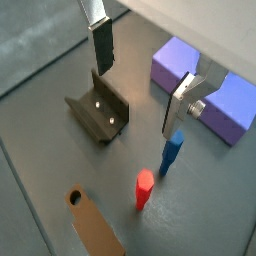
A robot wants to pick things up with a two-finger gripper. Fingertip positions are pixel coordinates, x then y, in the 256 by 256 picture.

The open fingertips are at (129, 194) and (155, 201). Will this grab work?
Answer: Yes

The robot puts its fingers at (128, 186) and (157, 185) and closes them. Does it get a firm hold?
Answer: Yes

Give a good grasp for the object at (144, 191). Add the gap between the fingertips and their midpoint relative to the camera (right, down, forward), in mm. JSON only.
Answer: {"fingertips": [[129, 183], [157, 196]], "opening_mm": 43, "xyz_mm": [26, 68, 228]}

